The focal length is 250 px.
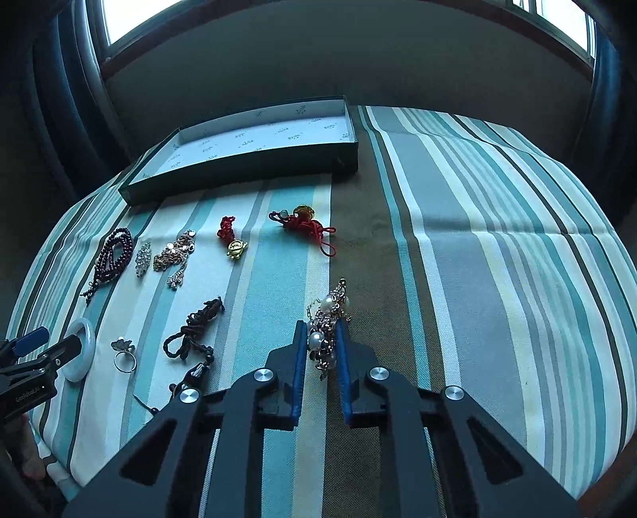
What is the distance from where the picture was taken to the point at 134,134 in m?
0.64

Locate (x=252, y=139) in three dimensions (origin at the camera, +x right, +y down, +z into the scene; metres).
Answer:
(-0.108, -0.196, 0.324)

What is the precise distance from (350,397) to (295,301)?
0.09 m

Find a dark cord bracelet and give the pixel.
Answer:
(195,330)

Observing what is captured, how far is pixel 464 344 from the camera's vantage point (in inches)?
4.87

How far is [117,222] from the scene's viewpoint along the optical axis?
9.80 inches

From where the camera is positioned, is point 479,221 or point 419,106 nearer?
point 479,221

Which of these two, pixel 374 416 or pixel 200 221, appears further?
pixel 200 221

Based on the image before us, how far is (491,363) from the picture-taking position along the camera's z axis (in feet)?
0.37

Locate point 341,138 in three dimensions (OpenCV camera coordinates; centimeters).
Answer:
(2.5, -17.1, 29.0)

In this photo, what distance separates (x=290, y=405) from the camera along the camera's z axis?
0.07 m

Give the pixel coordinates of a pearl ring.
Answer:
[124, 353]

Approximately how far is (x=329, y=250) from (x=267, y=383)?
118mm

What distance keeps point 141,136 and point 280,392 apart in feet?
3.51

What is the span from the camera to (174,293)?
16.8 centimetres

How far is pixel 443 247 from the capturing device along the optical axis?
16.8 cm

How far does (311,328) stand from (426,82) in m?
0.79

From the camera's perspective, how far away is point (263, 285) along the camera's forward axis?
165 millimetres

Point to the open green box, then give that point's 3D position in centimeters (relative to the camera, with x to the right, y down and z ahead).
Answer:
(254, 139), at (-10.3, -19.3, 32.1)

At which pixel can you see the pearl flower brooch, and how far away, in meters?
[328, 314], 0.132 meters

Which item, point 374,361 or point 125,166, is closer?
point 374,361
